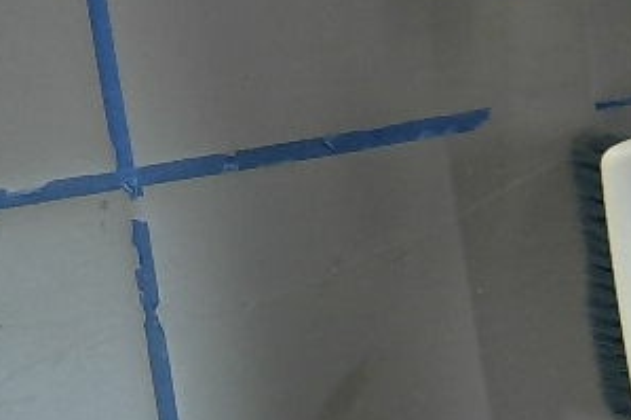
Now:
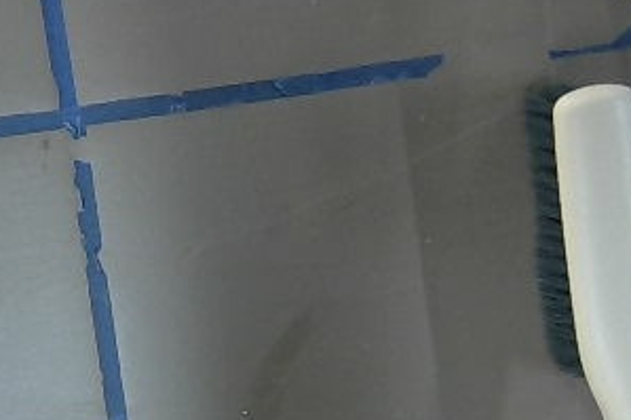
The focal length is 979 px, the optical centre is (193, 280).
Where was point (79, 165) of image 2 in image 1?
[136, 224]
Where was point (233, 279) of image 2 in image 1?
[287, 332]
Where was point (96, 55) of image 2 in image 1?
[151, 119]
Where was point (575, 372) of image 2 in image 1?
out of view
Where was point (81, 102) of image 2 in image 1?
[137, 163]
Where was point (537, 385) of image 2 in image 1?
out of view
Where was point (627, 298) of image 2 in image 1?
out of view
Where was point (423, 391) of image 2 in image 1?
out of view
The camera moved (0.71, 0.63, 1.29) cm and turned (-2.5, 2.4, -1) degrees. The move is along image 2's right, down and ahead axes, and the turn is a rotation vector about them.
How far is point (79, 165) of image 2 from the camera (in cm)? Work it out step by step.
Match in image 1: (136, 224)
Lens distortion: small
Without the rotation = (136, 224) rotated by (2.5, -2.4, 1) degrees = (96, 179)
Parallax in x = 96 - 79 = 17 px
Pixels from centre = 96 - 193 = -97 px
Depth = (focal length * move right - pixels from centre * move ahead) / parallax = (979 * 0.71 - (-97) * 1.29) / 17 = (695.09 - (-125.13)) / 17 = 820.22 / 17 = 48.2 cm
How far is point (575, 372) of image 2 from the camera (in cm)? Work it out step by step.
Match in image 1: out of view, so can't triangulate
Estimated depth ≈ 50.1 cm
